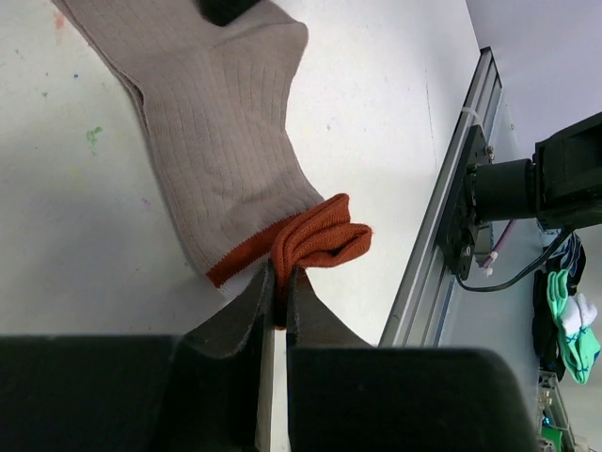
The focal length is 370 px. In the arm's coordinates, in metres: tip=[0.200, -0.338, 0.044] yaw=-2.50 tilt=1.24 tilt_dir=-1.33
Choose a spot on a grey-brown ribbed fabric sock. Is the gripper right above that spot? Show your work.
Grey-brown ribbed fabric sock: at (208, 85)
Going straight down, the gripper lands at: (248, 273)
Offset right in the picture ≈ -0.024 m
Offset up in the picture ≈ 0.084 m
Picture right, in the arm's axes = (cos(yaw), sin(yaw)) = (cos(-2.50), sin(-2.50)) = (-0.801, -0.598)
Picture up, in the arm's axes = (-sin(yaw), cos(yaw)) = (0.598, -0.801)
Move = offset right × picture right + offset up × picture up = -0.024 × (-0.801, -0.598) + 0.084 × (0.598, -0.801) = (0.069, -0.053) m
Target = tip + move = (0.200, -0.338) + (0.069, -0.053) = (0.269, -0.391) m
Distance to move = √(0.069² + (-0.053)²) = 0.087 m
Lined up (within 0.02 m)? 0.087 ≥ 0.02, so no
